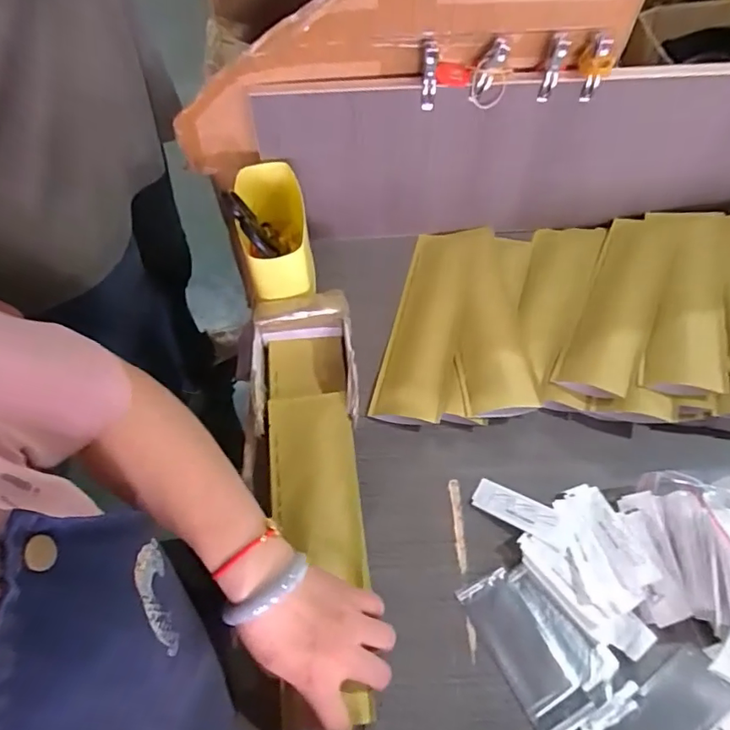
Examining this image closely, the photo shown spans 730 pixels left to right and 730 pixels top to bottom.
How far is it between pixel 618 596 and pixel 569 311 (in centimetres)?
29.2

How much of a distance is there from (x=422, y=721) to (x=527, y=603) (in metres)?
0.126

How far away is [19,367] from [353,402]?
30.7cm

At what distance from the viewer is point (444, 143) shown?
1.858ft

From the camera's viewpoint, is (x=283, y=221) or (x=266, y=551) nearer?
(x=266, y=551)

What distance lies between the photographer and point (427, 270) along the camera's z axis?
2.105ft

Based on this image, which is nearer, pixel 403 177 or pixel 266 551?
pixel 266 551

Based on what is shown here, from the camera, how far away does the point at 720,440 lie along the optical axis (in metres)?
0.520

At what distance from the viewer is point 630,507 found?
0.476 m

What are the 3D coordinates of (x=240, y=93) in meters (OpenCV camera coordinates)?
(-0.130, -0.282, 0.537)

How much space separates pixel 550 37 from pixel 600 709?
600mm

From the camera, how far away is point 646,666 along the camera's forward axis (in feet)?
1.380

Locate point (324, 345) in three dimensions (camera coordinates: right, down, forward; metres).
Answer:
(-0.046, -0.021, 0.577)

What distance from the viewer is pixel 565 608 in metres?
0.434

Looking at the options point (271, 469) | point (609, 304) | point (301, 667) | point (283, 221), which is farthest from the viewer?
point (283, 221)

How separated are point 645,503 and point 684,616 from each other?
93mm

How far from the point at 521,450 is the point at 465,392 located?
0.081 metres

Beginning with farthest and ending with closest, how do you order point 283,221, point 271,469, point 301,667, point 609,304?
point 283,221 → point 609,304 → point 271,469 → point 301,667

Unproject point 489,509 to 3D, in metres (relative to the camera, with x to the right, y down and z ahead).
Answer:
(0.117, 0.136, 0.483)

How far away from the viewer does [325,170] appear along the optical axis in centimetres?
61.6

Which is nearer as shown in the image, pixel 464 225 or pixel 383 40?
pixel 383 40

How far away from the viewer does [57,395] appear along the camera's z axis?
0.992 feet

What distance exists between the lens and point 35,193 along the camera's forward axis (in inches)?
19.04
